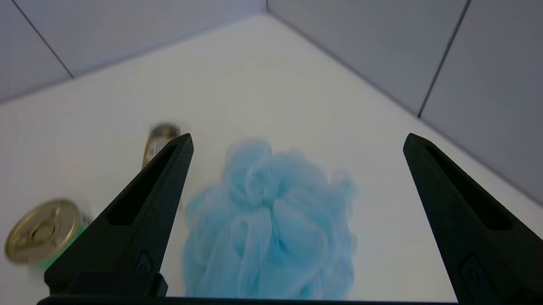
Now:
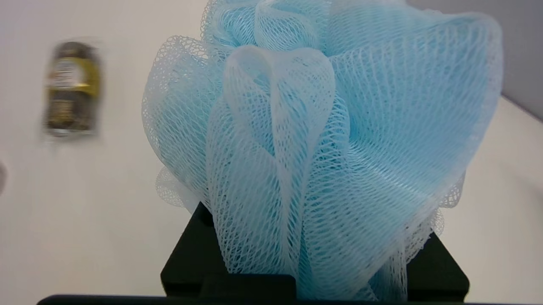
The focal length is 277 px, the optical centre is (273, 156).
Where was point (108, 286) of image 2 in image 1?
out of view
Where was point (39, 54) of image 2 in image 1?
[130, 130]
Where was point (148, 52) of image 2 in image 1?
[221, 135]
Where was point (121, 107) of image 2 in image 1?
[197, 182]
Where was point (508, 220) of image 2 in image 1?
out of view
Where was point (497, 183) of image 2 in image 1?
out of view
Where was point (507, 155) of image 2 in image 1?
out of view
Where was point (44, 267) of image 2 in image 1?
out of view
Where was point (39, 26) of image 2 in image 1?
[132, 107]
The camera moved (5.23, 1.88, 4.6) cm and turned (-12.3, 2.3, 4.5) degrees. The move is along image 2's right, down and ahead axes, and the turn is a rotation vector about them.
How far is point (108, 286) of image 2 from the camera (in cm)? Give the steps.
Match in image 1: out of view, so can't triangulate
Estimated depth ≈ 20.6 cm
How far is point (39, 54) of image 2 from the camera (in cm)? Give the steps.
Match in image 1: (130, 130)
Lens distortion: small
With the camera's turn undone = (130, 130) rotated by (12.3, -2.3, -4.5) degrees = (105, 79)
Shift in x = 105 − 39 = 66 px
Pixels from centre = 105 − 273 = -168 px
Depth = (focal length × move right − pixels from centre × move ahead) ÷ shift = (277 × 5.23 − (-168) × 4.6) ÷ 66 = (1448.71 − (-772.8)) ÷ 66 = 2221.51 ÷ 66 = 33.7 cm
